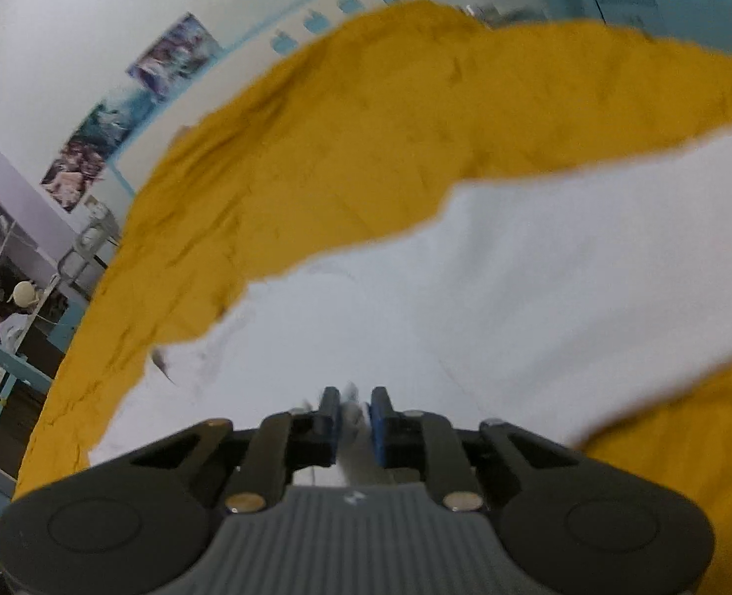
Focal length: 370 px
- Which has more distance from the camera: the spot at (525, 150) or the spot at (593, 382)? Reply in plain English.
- The spot at (525, 150) sits farther back.
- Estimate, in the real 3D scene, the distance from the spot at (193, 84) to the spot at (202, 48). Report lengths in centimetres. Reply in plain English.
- Close to 19 cm.
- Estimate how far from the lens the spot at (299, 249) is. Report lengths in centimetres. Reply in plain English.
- I'd estimate 42 cm.
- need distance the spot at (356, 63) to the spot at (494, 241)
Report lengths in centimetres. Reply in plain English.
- It comes to 120 cm.
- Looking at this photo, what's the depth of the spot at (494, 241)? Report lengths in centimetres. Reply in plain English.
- The spot at (494, 241) sits about 24 cm away.
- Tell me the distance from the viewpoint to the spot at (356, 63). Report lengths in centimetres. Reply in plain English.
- 113 cm.
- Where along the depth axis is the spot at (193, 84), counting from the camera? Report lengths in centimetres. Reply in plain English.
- Estimated at 144 cm.
